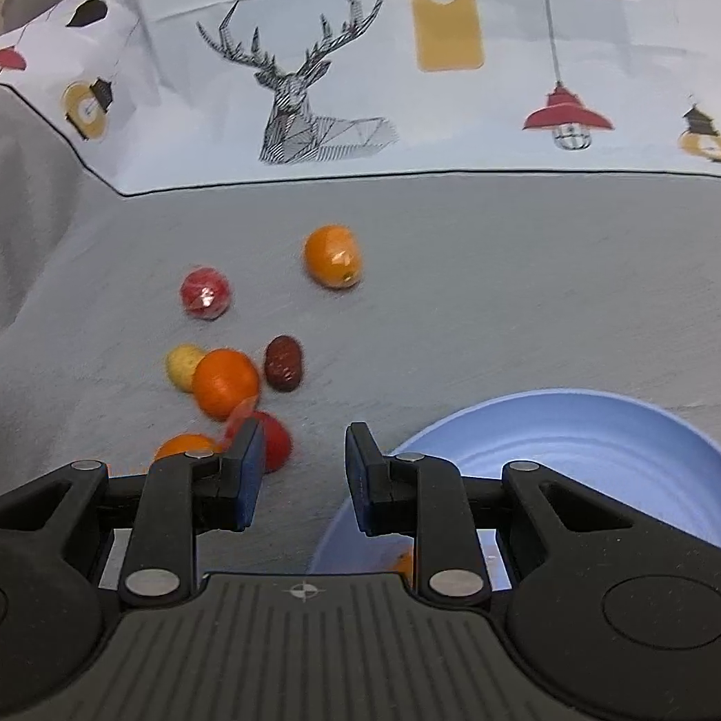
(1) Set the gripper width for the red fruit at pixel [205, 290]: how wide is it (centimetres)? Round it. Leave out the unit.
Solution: 3
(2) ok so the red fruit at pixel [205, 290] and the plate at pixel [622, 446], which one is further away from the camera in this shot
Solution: red fruit
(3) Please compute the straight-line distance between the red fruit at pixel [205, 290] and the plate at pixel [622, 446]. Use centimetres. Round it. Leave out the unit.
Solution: 24
